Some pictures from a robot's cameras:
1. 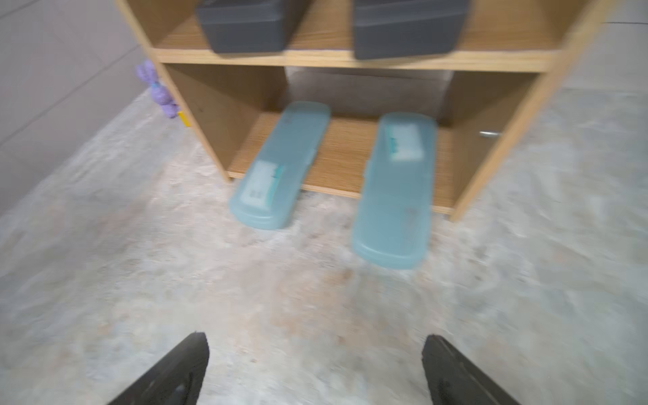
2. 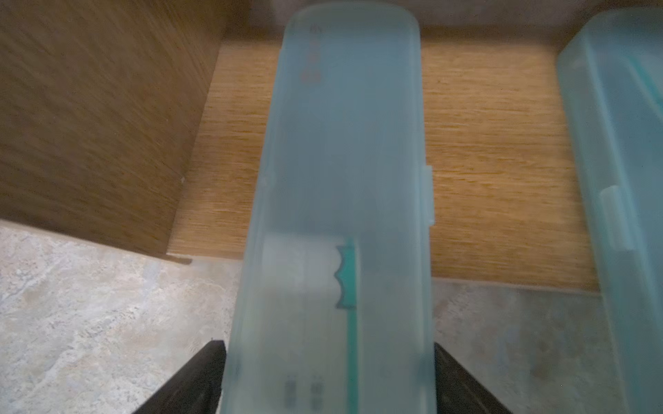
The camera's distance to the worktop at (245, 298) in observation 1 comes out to 26.4 cm.
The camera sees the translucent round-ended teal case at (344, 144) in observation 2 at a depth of 11.2 cm.
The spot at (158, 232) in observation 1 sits 33.0 cm from the camera.
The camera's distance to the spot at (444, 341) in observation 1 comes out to 8.6 cm.
